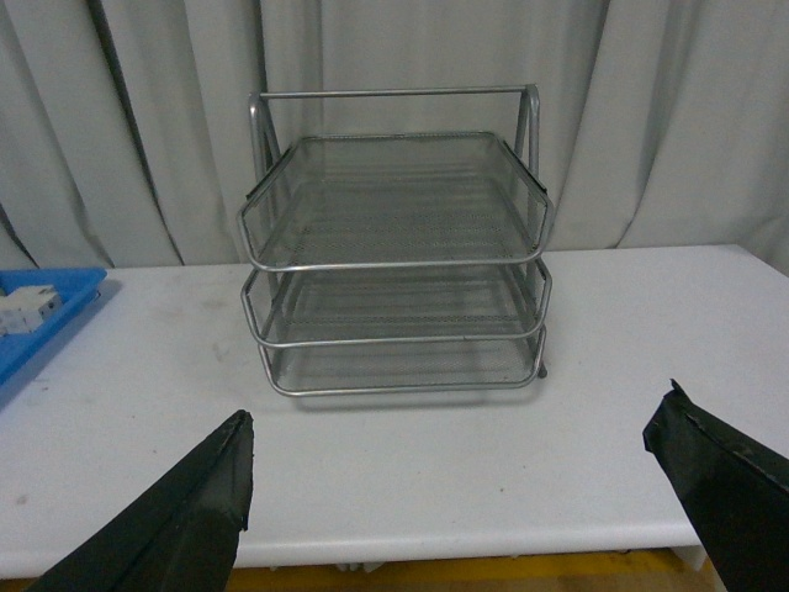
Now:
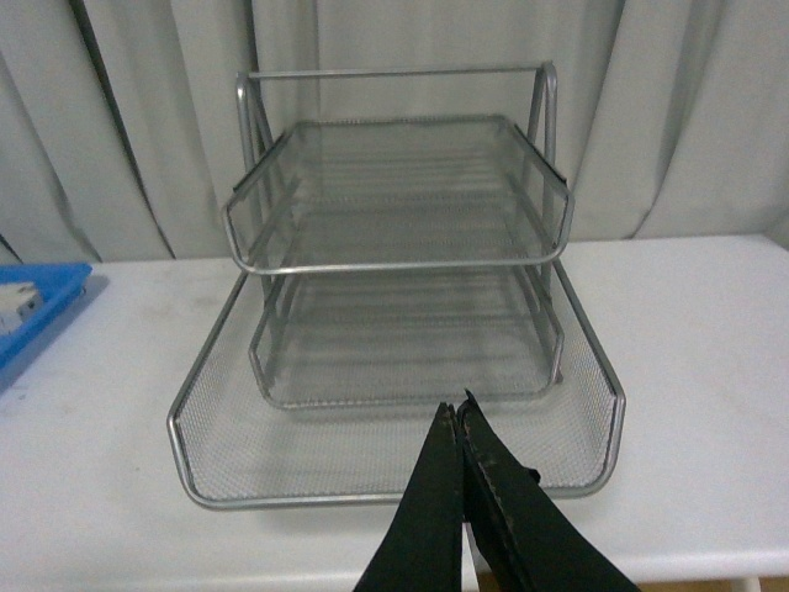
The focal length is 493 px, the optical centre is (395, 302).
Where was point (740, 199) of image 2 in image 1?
[715, 210]
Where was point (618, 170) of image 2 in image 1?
[600, 183]
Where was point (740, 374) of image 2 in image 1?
[710, 368]
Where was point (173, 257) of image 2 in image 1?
[182, 263]
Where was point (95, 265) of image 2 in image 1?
[109, 270]
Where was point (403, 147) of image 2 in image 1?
[400, 161]
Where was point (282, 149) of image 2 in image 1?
[289, 162]
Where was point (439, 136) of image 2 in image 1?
[434, 150]
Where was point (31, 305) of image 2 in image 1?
[51, 305]
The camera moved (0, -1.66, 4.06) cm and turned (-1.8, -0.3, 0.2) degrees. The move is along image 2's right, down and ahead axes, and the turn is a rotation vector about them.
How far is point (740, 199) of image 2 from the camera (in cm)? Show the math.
Same point in image 1: (715, 210)
Lens distortion: small
Without the rotation = (715, 210) rotated by (1.8, 0.3, -0.2) degrees = (720, 192)
Disparity in x = 720 - 740 = -20 px
Pixels from centre = 720 - 395 = 325 px
Depth = (focal length · move right - pixels from centre · move ahead) / disparity = (493 · 0 - 325 · 4.06) / (-20) = (0 - 1319.5) / (-20) = -1319.5 / (-20) = 66.0 cm
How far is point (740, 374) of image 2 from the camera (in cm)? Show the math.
Same point in image 1: (710, 368)
Lens distortion: small
Without the rotation = (710, 368) rotated by (1.8, 0.3, -0.2) degrees = (713, 351)
Disparity in x = 713 - 740 = -27 px
Pixels from centre = 713 - 395 = 318 px
Depth = (focal length · move right - pixels from centre · move ahead) / disparity = (493 · 0 - 318 · 4.06) / (-27) = (0 - 1291.08) / (-27) = -1291.08 / (-27) = 47.8 cm
